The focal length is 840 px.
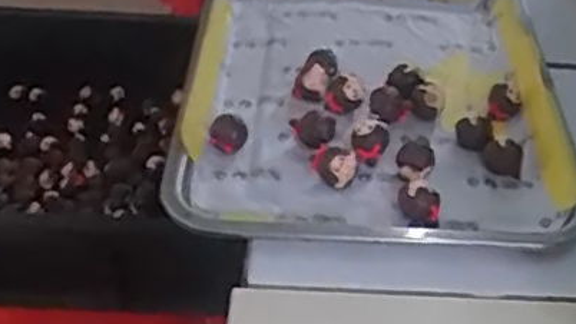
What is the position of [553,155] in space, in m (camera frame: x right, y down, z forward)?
(0.204, -0.005, 0.636)

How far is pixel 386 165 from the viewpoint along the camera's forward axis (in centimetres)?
54.4

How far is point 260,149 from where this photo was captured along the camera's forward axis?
0.571 meters

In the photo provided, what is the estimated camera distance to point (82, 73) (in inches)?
44.17

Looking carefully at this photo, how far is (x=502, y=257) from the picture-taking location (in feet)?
1.570

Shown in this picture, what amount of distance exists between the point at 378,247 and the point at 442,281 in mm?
41

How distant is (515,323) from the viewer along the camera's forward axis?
1.519 feet

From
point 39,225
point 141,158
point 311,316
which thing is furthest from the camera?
point 141,158

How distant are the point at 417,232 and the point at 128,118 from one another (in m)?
0.674

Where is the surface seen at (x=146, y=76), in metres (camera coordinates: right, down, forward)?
(-0.184, -0.110, 1.114)

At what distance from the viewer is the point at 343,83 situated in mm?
597

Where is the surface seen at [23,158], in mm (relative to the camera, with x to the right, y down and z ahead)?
(-312, -3, 1009)

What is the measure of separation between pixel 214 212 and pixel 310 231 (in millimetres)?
61

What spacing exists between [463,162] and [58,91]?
704 mm

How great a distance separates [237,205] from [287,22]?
235 mm

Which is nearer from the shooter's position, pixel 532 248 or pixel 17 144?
pixel 532 248

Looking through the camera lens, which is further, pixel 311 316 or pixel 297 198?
pixel 297 198

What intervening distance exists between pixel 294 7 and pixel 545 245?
33.4cm

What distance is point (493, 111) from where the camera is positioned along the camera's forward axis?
2.005 ft

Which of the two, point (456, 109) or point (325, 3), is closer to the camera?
point (456, 109)

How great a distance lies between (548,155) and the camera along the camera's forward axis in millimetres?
640

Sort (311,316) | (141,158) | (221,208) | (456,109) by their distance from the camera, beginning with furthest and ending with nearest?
(141,158) > (456,109) > (221,208) > (311,316)

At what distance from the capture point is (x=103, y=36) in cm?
112.9
